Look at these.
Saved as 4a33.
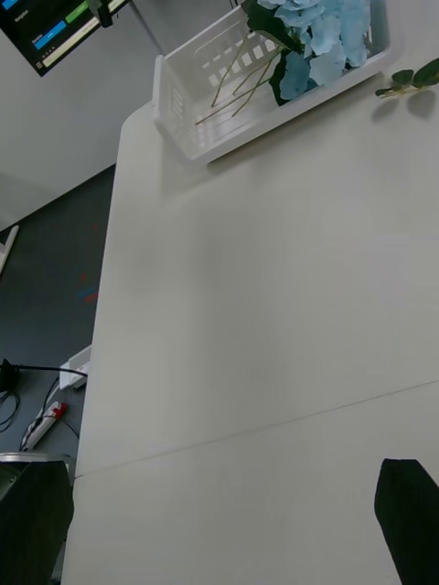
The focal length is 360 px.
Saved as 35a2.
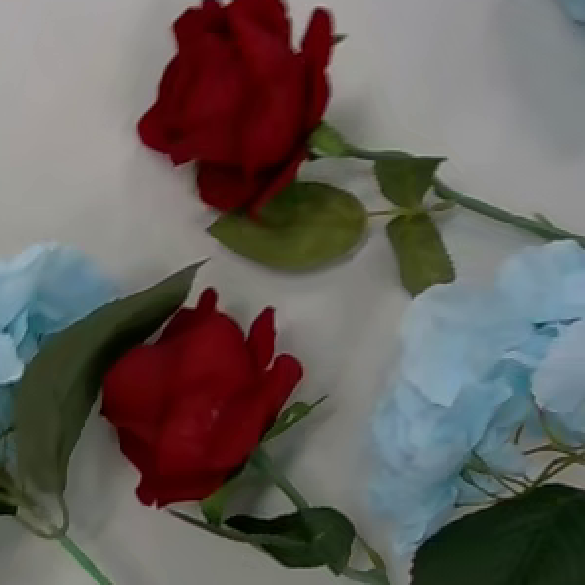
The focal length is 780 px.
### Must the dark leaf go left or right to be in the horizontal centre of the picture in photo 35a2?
left

